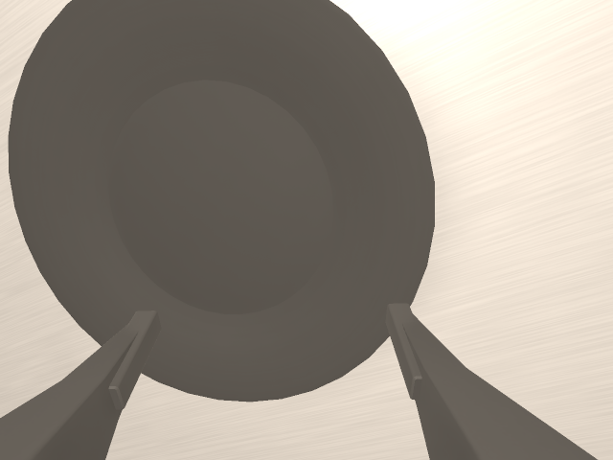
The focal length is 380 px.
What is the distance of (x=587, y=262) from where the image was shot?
0.204 meters

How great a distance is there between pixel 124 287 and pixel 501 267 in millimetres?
239

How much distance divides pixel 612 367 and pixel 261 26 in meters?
0.269

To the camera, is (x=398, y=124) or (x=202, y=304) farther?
(x=202, y=304)

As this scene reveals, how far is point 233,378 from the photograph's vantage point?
25.1 centimetres

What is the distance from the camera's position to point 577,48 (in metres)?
0.178

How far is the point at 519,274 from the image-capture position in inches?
8.39

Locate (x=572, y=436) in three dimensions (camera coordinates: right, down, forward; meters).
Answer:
(0.165, 0.128, 0.235)

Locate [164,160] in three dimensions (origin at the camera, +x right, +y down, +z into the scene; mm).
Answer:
(-87, -42, 231)

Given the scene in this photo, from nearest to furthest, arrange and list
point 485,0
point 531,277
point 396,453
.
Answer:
point 485,0 → point 531,277 → point 396,453

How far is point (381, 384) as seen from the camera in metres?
0.252

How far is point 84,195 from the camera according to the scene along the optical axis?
244 millimetres

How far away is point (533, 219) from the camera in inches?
8.00

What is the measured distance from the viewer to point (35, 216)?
9.55 inches

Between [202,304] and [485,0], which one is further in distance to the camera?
[202,304]

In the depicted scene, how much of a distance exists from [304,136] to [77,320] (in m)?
0.197

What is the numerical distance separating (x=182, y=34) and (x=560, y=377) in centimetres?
29.0
